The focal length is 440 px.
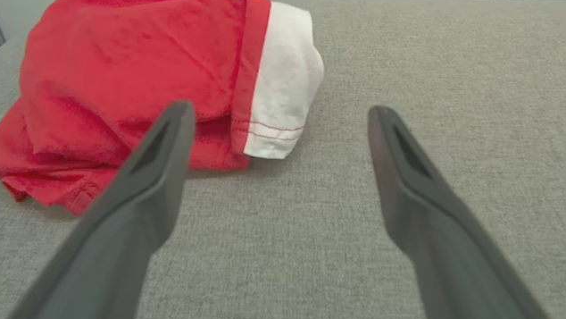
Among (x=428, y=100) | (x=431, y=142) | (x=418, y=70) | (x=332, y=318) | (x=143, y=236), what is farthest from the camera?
(x=418, y=70)

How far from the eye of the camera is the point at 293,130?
231 millimetres

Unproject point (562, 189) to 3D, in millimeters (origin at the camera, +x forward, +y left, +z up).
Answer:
(235, -146, -15)

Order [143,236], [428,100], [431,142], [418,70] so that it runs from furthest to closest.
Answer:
[418,70], [428,100], [431,142], [143,236]

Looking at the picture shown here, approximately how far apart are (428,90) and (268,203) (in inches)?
5.59

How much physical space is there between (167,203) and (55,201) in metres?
0.16

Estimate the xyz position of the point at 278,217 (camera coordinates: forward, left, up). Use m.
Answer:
(0.224, 0.003, -0.028)

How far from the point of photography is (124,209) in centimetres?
7.5

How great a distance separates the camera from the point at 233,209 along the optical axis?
227mm

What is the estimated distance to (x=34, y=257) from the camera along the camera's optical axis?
21.0 centimetres

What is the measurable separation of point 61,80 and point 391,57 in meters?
0.23

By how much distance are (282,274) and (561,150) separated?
0.577 ft

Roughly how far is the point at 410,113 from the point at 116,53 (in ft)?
0.59

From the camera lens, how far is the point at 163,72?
0.738ft

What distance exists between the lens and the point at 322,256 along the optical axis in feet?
0.69

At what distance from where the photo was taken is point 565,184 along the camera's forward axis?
23.8cm

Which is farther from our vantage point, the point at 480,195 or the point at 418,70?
the point at 418,70

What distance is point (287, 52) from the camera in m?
0.22

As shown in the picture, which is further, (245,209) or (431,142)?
(431,142)

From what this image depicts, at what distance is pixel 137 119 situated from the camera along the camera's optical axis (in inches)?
8.44

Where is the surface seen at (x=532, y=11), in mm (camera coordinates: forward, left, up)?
(404, -238, 141)
